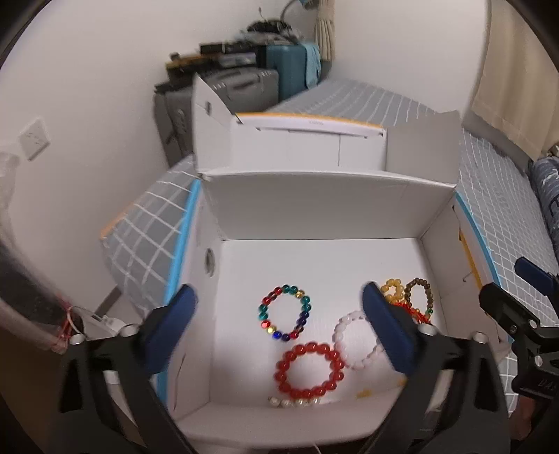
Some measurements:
How far does the camera sit from the point at (184, 103)?
A. 49.8 cm B. 92.5 cm C. 171.9 cm
A
I want to know how far the point at (284, 402) is from the camera.
A. 33.0 cm B. 17.9 cm
B
Which is farther from the spot the photo was taken from, the point at (453, 148) or the point at (264, 82)?
A. the point at (453, 148) B. the point at (264, 82)
B
How far back from the lens is the point at (196, 113)?
A. 11.9 cm B. 7.1 cm C. 19.7 cm D. 4.3 cm
C
